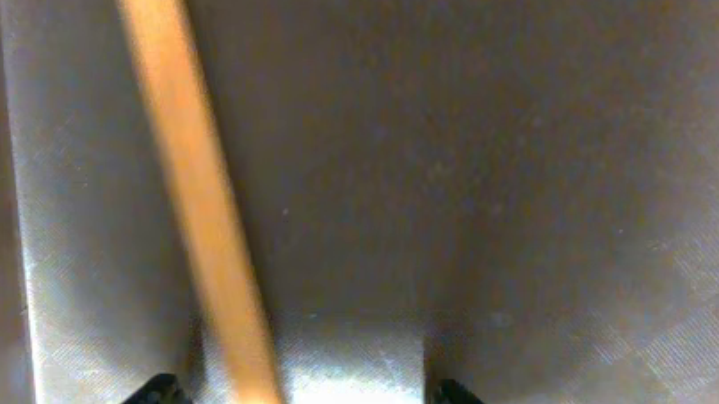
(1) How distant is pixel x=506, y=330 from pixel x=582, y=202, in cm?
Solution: about 2.4 cm
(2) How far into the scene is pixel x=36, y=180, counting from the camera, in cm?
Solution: about 8.8 cm
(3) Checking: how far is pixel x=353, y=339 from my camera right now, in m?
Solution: about 0.097 m
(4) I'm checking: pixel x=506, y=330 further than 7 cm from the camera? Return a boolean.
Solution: true
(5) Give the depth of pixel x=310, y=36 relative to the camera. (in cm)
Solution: about 8.4 cm
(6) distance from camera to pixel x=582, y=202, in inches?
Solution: about 3.6 in
